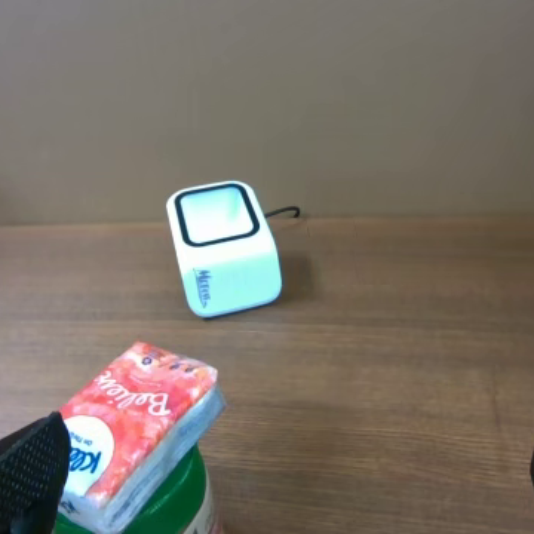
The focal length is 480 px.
> The green-lidded jar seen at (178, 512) is staying where it is; to get the white cube scanner there, must it go farther from the camera or closer to it?
closer
> Without moving the white cube scanner, would the gripper need to be moved left to get in line with it?
Yes
> Judging by the image, which way, down or up, should the green-lidded jar go to reach the white cube scanner?
up
> Quick check: is the green-lidded jar left or right of the hand in the frame?
left
